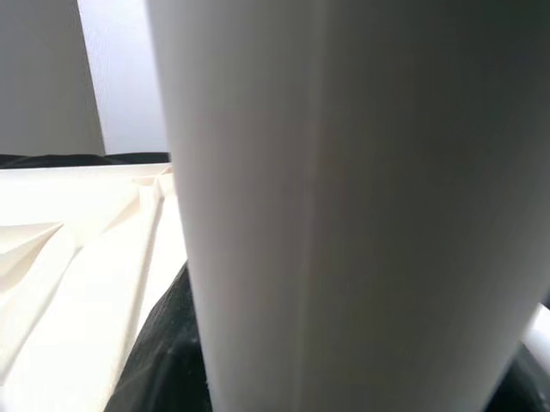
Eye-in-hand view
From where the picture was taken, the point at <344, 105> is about 1.6 inches away.
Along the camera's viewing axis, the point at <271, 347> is 2.2 inches out.
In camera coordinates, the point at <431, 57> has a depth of 1.5 inches.
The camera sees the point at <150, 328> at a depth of 2.4 inches.
